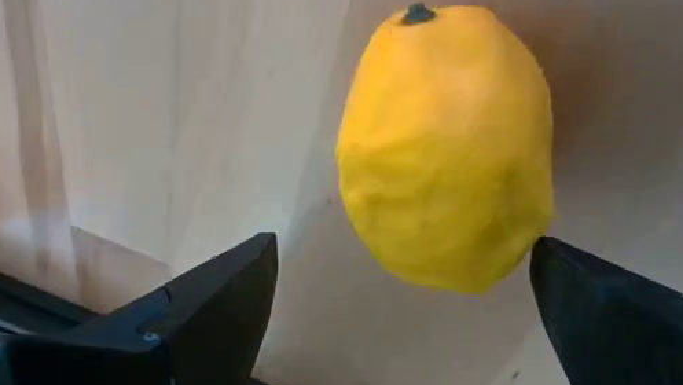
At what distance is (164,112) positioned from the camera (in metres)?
0.152

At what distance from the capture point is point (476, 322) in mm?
172

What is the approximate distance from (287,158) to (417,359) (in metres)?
0.106

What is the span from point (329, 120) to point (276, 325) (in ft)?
0.352

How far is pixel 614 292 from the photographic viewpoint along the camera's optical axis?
7.3 centimetres

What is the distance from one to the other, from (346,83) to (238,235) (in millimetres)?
80

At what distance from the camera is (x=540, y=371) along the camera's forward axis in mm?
179

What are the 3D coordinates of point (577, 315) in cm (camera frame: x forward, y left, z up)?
(8.2, -4.4, -2.3)

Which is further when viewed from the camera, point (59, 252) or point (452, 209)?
point (59, 252)

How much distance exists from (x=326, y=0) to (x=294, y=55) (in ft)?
0.061

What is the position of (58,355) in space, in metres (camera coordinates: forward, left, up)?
(0.044, 0.027, -0.016)

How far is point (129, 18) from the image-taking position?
0.444 feet

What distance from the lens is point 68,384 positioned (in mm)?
45

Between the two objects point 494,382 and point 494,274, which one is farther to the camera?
point 494,382

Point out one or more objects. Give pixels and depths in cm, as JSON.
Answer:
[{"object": "lemon", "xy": [447, 146], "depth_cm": 8.2}]

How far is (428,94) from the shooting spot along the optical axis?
8.3 cm

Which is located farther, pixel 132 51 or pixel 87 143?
pixel 87 143

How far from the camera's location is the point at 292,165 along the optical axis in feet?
0.497
